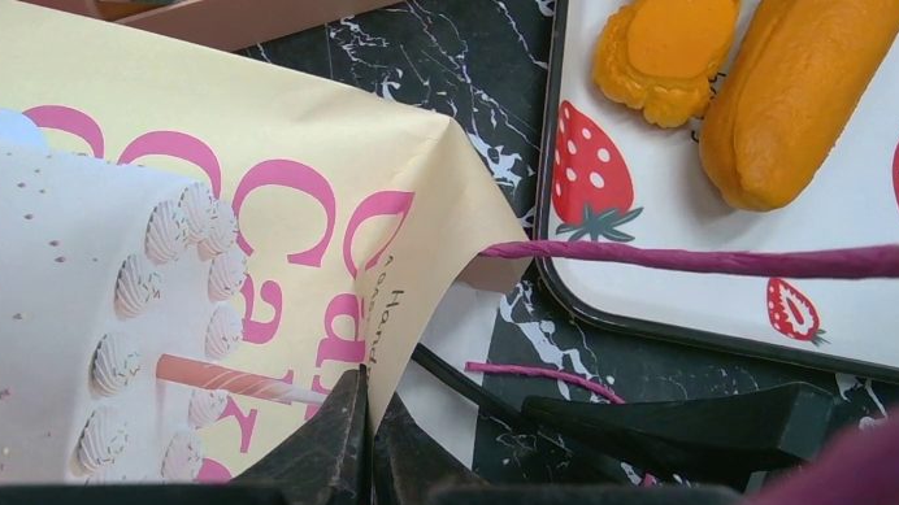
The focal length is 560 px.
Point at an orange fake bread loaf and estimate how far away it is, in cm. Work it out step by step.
Location: (816, 44)
Endpoints: (737, 55), (849, 117)
Size in pixels = sqrt((849 - 737)**2 + (117 - 55)**2) = 128 px
Actual size ~ 6.5 cm
Depth = focal length * actual size / size in pixels = 560 * 6.5 / 128 = 28.4 cm
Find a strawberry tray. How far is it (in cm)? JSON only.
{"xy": [628, 194], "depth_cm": 31.2}
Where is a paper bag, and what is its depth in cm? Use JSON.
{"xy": [346, 174], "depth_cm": 19.3}
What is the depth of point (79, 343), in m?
0.121
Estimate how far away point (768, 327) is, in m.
0.307
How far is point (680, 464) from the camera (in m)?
0.190
